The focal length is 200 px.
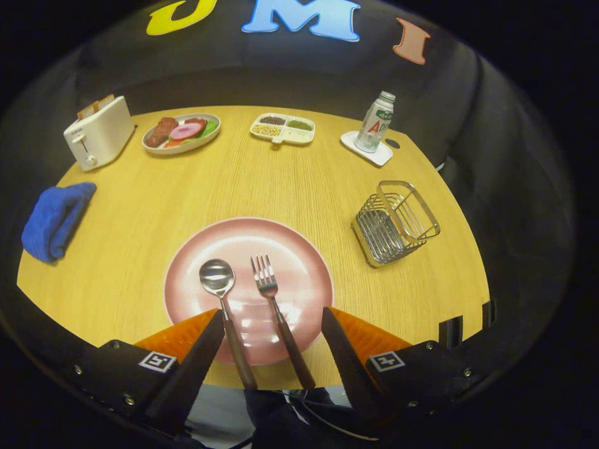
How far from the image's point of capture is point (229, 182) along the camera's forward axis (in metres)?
0.333

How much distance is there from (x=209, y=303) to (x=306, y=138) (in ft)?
1.407

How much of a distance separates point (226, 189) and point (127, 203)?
0.618 feet

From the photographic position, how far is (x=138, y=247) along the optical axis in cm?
22.7

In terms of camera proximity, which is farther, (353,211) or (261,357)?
(353,211)

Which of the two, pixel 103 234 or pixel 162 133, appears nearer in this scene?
pixel 103 234

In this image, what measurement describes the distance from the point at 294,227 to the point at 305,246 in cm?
5.4

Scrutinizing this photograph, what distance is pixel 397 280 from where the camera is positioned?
0.914ft

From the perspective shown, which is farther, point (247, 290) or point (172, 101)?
point (172, 101)

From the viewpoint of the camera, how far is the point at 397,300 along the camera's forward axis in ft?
0.852

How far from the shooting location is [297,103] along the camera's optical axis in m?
0.585

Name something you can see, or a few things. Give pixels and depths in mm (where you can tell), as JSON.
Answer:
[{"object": "folded blue cloth", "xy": [55, 219]}, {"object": "bottle", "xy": [375, 123], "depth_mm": 398}, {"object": "pink plate", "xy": [304, 262], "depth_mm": 251}, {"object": "spoon", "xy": [218, 277], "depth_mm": 215}, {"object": "fork", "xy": [266, 280], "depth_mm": 228}, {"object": "divided white tray", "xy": [282, 128], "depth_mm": 453}]

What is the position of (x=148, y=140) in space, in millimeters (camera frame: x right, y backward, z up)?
(-343, -343, 236)

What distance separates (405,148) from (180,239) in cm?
69.7

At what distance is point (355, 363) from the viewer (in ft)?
0.251

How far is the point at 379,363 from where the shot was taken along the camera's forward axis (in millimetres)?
67

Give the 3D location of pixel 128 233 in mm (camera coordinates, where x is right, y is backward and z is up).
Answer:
(-263, -236, -13)

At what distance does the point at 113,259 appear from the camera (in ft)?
0.675
